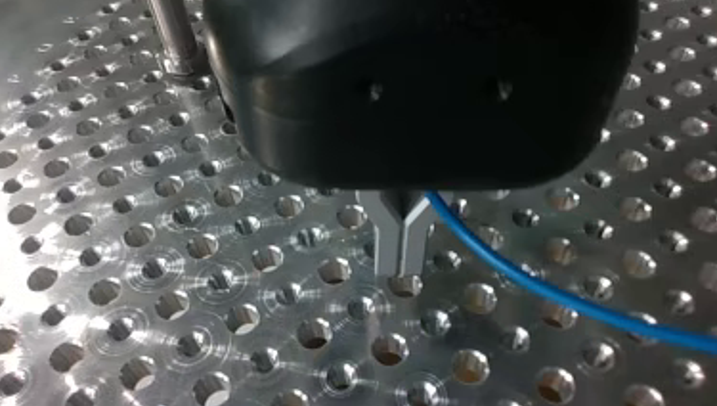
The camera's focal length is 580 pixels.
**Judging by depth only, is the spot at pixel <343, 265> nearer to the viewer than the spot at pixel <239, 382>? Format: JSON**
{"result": false}

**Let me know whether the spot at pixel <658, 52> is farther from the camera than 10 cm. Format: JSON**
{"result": true}

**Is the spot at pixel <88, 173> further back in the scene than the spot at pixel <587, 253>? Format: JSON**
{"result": true}

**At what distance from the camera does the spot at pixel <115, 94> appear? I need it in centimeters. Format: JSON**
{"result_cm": 21.9}

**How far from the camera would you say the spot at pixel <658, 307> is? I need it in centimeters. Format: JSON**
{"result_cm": 15.0}

